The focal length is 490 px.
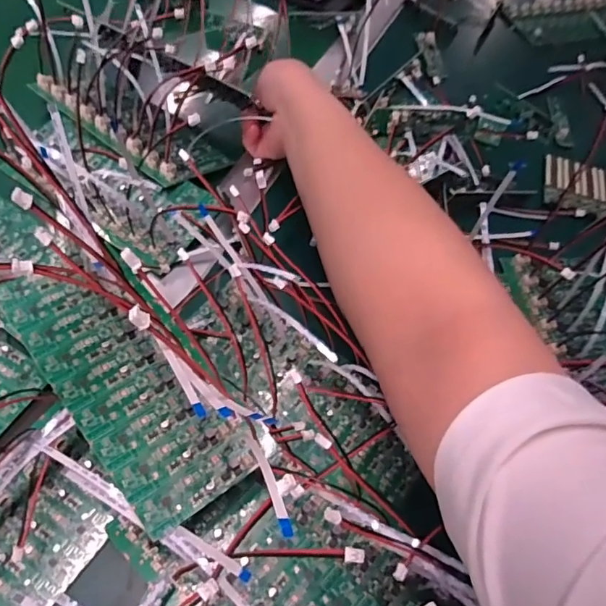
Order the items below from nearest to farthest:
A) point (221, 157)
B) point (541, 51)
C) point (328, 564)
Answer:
point (328, 564)
point (221, 157)
point (541, 51)

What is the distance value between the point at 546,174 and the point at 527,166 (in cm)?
1.9

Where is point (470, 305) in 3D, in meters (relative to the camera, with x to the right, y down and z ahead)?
(0.079, 0.004, 0.247)

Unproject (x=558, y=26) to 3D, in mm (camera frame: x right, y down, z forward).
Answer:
(315, -338, 703)

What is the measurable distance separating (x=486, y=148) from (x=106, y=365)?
444mm

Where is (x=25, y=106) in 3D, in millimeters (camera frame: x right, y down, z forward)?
(-262, -180, 468)

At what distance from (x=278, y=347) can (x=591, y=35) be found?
62.0cm

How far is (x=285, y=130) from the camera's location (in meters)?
0.389

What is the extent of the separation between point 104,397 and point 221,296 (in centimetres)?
13.0

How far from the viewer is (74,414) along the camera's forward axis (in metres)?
0.262

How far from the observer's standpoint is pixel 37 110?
47.3 centimetres

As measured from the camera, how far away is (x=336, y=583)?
0.264m

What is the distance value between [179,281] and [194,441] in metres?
0.169

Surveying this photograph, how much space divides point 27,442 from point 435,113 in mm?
411

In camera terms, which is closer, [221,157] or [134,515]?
[134,515]

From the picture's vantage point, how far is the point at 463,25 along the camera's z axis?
682 millimetres

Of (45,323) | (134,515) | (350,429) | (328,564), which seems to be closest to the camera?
(134,515)

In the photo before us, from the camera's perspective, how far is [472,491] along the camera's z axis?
18.9cm

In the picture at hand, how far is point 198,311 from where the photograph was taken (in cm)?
36.8

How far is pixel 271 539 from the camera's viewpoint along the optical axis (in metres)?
0.272

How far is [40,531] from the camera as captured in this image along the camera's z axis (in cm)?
26.1

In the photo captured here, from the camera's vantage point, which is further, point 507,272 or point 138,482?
point 507,272

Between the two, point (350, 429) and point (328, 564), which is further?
point (350, 429)
